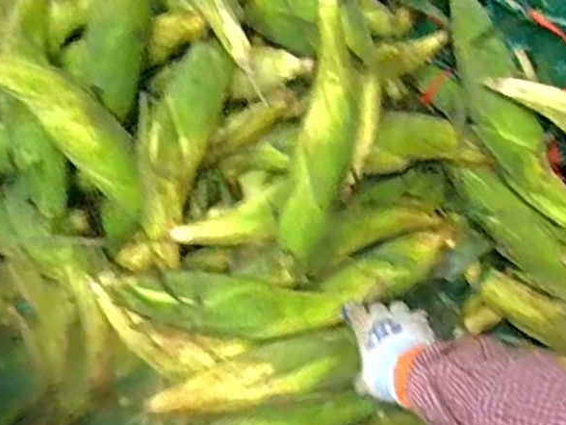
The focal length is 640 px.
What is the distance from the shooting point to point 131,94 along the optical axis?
2.840ft

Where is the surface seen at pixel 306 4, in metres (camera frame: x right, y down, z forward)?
(0.032, -0.278, 0.842)

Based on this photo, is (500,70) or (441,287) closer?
(500,70)

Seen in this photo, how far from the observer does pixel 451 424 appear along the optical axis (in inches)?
21.99

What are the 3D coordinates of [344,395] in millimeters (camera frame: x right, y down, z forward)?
(75, 223, 788)

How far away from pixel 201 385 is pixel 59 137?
35.6 centimetres

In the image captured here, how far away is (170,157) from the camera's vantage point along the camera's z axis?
812 mm

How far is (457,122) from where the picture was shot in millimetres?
852

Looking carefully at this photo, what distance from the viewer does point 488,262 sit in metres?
0.863

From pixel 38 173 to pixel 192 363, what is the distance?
31.0 centimetres

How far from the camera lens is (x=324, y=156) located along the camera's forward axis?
775 mm

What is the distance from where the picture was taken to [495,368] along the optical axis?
51.8 cm

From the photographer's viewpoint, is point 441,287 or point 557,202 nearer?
point 557,202

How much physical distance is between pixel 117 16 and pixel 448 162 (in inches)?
19.08

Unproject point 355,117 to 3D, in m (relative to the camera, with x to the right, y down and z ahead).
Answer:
(0.091, -0.119, 0.797)

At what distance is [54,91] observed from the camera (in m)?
0.799

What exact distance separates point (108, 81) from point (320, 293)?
0.401 m

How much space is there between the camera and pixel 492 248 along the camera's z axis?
2.823 ft

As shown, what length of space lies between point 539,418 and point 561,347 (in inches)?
15.57

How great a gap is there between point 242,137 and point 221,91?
6.7 centimetres
